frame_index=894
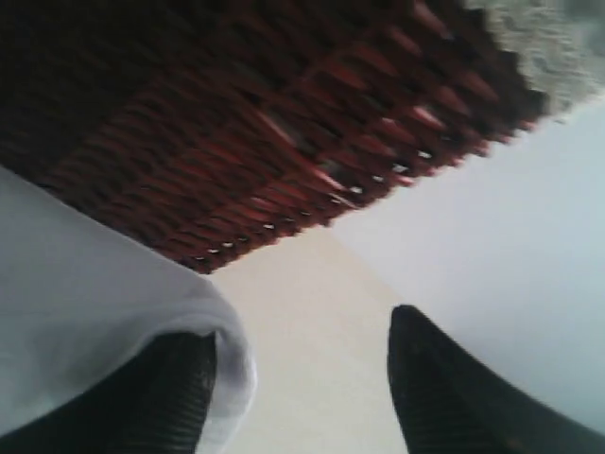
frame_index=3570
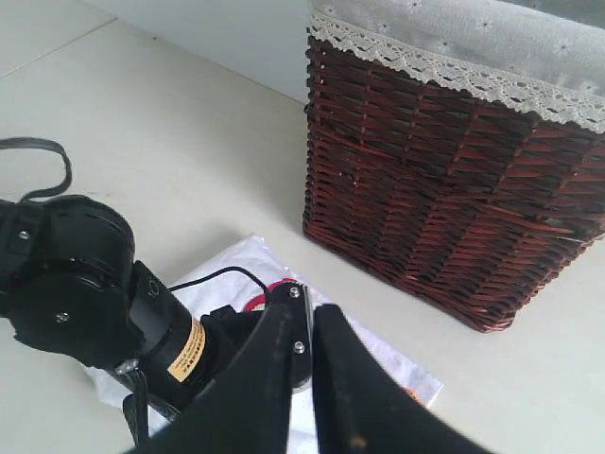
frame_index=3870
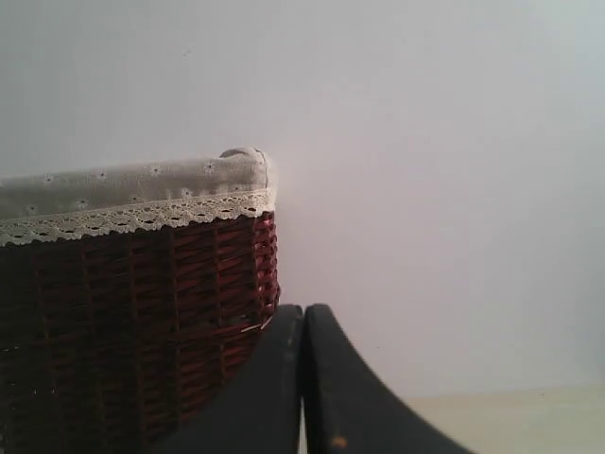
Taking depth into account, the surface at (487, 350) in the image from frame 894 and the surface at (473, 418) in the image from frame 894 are 83.0 cm apart.
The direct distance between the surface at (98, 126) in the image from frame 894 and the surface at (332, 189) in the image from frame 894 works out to 13.0 cm.
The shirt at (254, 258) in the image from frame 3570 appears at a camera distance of 60.0 cm.
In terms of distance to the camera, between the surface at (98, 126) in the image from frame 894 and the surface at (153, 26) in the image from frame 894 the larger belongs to the surface at (98, 126) in the image from frame 894.
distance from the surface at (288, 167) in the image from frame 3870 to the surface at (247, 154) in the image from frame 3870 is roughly 23.5 cm
